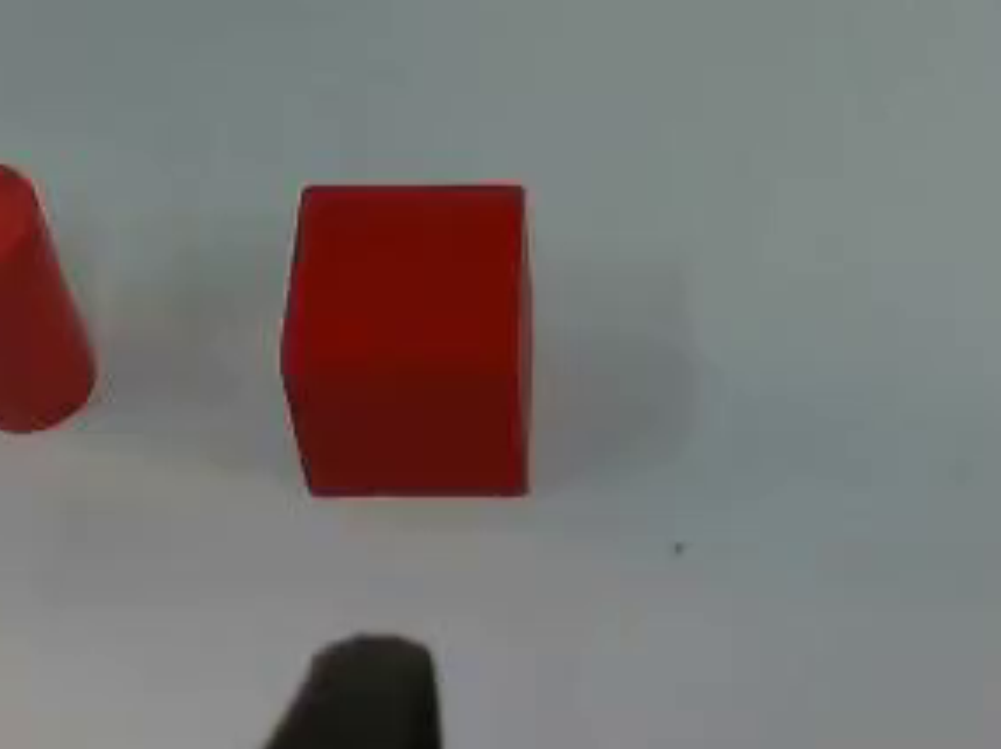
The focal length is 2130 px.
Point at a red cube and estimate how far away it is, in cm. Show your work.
Position in the image: (407, 292)
Edges: (404, 187), (404, 495)
Size in pixels = 495 − 187 = 308 px
True size ≈ 6.6 cm
Distance from the camera = focal length × true size / size in pixels = 2130 × 6.6 / 308 = 45.6 cm
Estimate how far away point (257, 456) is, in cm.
46.4
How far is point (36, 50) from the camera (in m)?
0.55
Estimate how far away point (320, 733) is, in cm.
10.1
